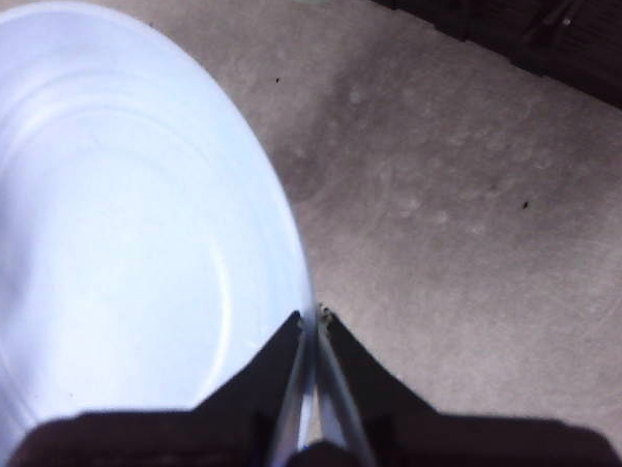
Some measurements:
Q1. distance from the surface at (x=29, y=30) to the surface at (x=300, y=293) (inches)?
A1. 4.8 in

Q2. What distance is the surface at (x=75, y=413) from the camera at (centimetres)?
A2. 17.9 cm

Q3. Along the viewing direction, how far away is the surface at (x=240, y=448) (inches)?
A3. 2.1 in

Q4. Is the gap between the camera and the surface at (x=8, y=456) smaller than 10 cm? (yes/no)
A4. no

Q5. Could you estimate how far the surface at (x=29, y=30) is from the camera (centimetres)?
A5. 15.3 cm

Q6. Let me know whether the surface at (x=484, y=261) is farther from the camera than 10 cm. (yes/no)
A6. yes

